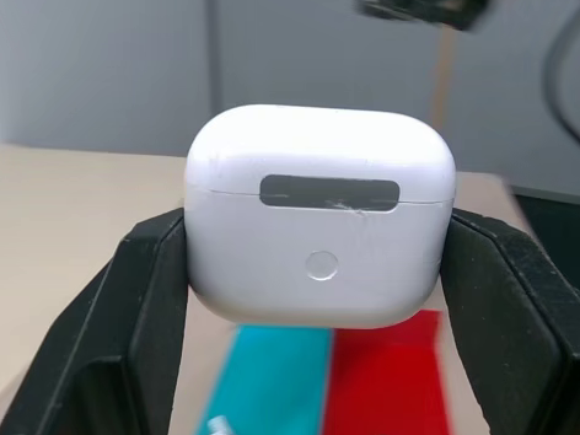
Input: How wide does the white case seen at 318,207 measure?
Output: 0.05 meters
